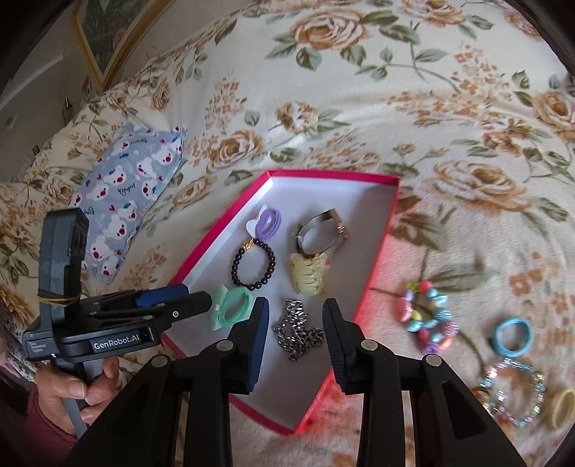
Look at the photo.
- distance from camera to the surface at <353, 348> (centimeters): 7.6
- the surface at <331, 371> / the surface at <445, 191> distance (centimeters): 23.8
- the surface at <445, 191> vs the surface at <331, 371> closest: surface at <331, 371>
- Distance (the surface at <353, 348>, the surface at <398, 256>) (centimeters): 15.1
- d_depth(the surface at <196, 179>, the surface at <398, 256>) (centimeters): 35.7
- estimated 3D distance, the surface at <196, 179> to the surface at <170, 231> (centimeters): 20.0
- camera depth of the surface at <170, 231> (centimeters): 42.8
